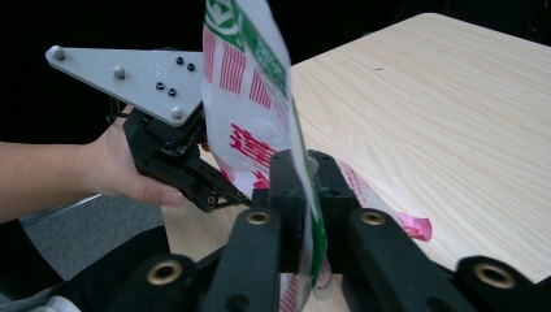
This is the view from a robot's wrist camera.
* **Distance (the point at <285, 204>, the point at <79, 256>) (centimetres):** 126.9
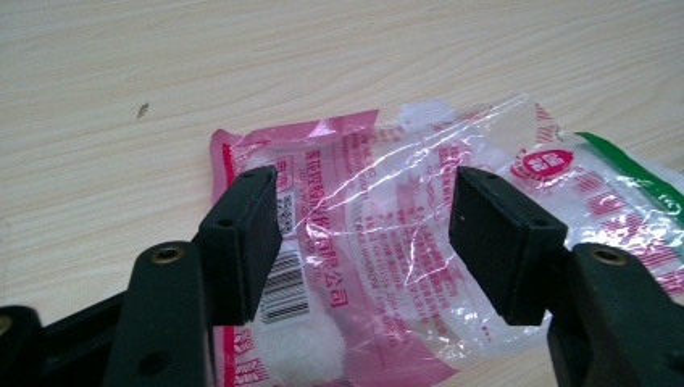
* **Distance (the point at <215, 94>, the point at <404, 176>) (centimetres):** 16.7
